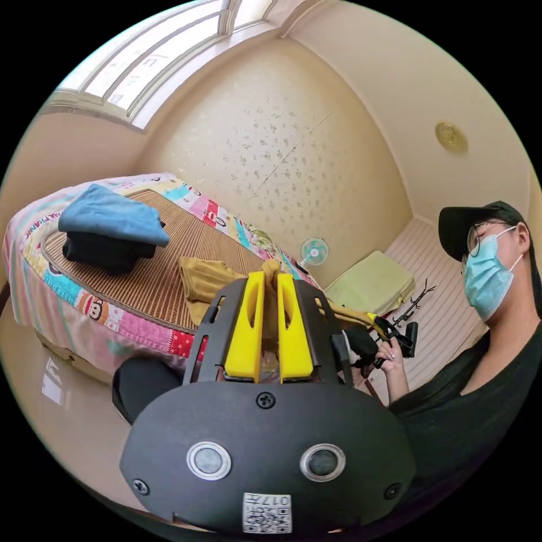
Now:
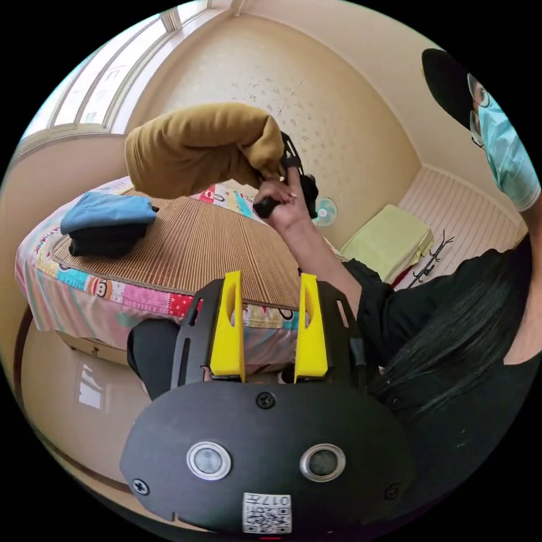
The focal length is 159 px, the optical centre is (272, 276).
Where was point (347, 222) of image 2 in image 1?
[335, 263]
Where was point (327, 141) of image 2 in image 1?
[330, 184]
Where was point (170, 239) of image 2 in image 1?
[173, 263]
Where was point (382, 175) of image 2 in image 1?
[375, 222]
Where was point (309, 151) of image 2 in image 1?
[312, 192]
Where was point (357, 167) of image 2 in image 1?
[353, 213]
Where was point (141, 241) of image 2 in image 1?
[143, 261]
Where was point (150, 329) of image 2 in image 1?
[147, 364]
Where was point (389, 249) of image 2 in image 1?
[372, 294]
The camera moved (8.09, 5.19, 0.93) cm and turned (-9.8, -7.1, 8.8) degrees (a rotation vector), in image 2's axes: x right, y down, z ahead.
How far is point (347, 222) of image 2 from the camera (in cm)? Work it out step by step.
Match in image 1: (335, 263)
Lens distortion: too large to triangulate
Depth by eye ≈ 227.3 cm
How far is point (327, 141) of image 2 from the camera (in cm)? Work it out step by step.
Match in image 1: (330, 184)
Lens distortion: too large to triangulate
Depth by eye ≈ 144.5 cm
